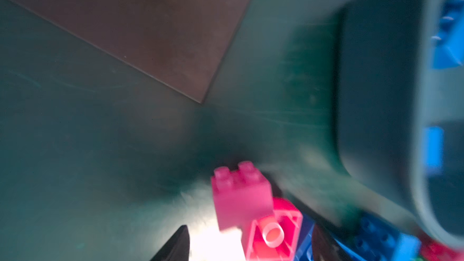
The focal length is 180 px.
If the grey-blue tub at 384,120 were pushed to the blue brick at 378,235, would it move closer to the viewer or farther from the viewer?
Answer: farther
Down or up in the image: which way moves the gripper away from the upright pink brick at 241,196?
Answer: down
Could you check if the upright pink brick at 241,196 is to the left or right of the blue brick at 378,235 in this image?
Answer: left
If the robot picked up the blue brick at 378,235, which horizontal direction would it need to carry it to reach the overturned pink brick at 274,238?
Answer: left
